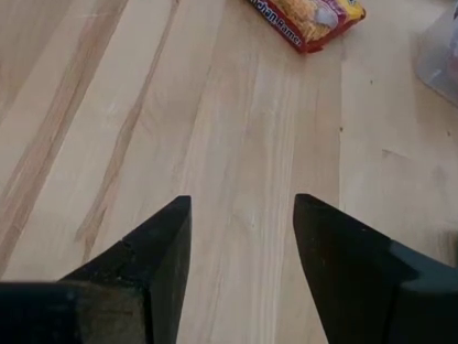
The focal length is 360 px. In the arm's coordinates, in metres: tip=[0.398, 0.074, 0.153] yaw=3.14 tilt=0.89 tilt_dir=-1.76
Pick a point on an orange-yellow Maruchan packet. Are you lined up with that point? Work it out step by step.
Orange-yellow Maruchan packet: pixel (305, 3)
Where the gripper would land, going straight down: (171, 283)
Offset right in the picture ≈ 0.115 m
Offset up in the picture ≈ 0.261 m
Picture right, in the arm's axes = (cos(yaw), sin(yaw)) = (cos(3.14), sin(3.14)) = (-1.000, 0.002)
Picture up, in the arm's axes = (-sin(yaw), cos(yaw)) = (-0.002, -1.000)
Move = offset right × picture right + offset up × picture up = 0.115 × (-1.000, 0.002) + 0.261 × (-0.002, -1.000) = (-0.116, -0.261) m
Goal = tip + move = (0.398, 0.074) + (-0.116, -0.261) = (0.282, -0.187) m
Length of the move = √((-0.116)² + (-0.261)²) = 0.286 m
Lined up (within 0.02 m)? 0.286 ≥ 0.02, so no
